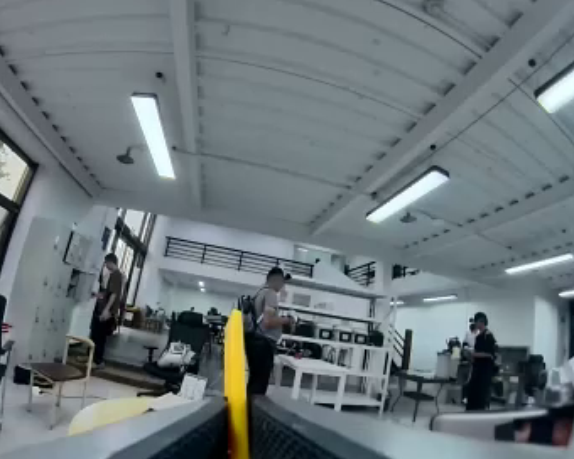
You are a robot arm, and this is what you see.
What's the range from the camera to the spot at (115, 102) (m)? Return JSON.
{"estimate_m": 2.12}

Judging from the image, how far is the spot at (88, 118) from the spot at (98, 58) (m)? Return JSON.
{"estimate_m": 0.94}

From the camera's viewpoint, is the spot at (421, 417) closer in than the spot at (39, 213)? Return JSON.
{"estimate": false}

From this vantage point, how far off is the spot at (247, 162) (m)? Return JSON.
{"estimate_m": 3.04}

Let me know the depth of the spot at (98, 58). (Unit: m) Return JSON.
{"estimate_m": 1.63}

